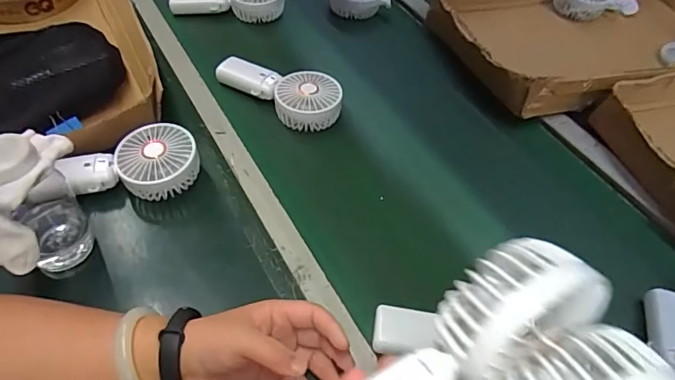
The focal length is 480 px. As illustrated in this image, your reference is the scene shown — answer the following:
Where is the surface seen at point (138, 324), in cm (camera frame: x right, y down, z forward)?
(-16.1, 10.9, 37.6)

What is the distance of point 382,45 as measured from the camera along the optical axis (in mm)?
788

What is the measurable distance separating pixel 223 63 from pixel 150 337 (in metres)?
0.405

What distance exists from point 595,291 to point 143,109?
0.469 m

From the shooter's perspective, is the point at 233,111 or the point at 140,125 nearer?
the point at 140,125

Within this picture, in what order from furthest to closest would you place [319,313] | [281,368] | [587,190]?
[587,190] → [319,313] → [281,368]

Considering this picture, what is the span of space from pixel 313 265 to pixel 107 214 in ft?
0.788

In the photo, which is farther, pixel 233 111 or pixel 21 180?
pixel 233 111

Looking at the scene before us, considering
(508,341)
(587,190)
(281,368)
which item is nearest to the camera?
(508,341)

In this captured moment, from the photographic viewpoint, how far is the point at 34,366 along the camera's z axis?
352 mm

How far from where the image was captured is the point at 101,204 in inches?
20.17

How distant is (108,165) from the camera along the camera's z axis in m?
0.506

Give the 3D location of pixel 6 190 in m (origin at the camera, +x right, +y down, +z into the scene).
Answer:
(-0.255, 0.000, 0.351)

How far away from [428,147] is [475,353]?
48.7 centimetres

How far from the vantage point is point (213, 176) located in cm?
54.4

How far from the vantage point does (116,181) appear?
0.507m

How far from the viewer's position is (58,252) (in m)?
0.453

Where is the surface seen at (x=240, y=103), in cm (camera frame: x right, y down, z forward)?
(-13.5, -11.9, 65.3)

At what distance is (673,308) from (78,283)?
0.587 metres

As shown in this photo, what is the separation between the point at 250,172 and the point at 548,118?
0.422m

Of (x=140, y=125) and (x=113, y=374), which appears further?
(x=140, y=125)

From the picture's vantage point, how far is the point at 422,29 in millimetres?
791

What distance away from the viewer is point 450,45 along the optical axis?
75.7cm
